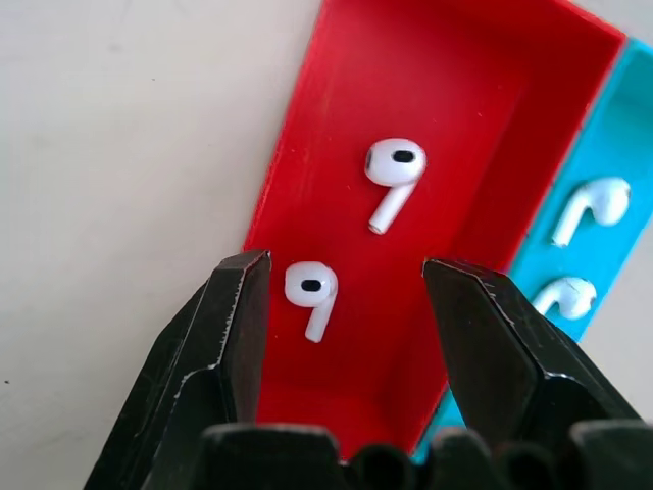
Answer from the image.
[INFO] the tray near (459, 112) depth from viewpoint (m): 0.128
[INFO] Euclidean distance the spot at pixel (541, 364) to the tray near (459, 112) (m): 0.091
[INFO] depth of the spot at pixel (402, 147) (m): 0.119
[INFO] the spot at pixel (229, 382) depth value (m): 0.061
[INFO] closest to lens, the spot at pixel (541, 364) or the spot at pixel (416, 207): spot at pixel (541, 364)
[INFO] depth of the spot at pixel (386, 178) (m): 0.123
